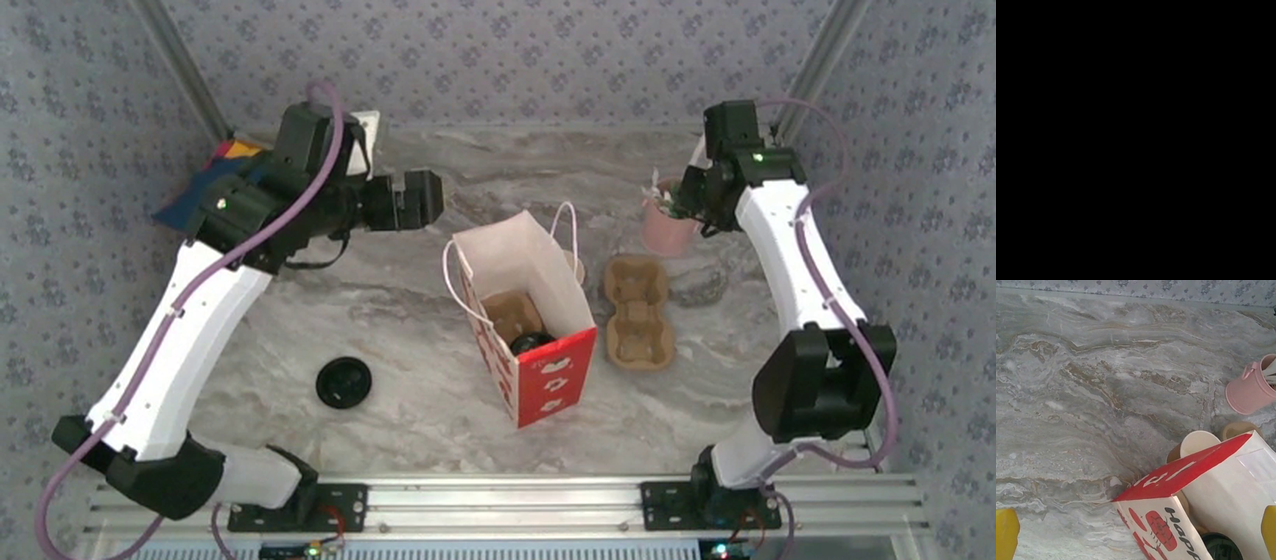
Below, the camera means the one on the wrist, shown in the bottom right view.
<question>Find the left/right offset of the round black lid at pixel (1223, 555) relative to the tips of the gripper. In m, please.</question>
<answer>0.120 metres right</answer>
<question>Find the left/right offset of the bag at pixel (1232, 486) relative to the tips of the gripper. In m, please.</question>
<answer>0.123 metres right</answer>
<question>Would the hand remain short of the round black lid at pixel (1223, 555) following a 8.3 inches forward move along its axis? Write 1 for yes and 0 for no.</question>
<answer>0</answer>
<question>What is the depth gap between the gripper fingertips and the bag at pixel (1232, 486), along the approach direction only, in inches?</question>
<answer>7.4 inches</answer>
